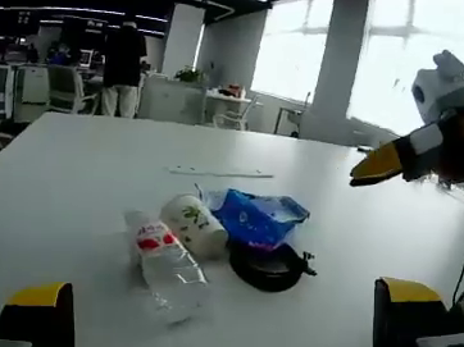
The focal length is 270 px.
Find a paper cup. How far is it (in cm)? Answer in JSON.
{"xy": [185, 214], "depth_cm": 36.0}
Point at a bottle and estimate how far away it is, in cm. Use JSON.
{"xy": [173, 277], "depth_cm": 26.0}
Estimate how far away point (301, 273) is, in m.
0.350
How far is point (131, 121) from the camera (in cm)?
109.7
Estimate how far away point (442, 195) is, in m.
1.016
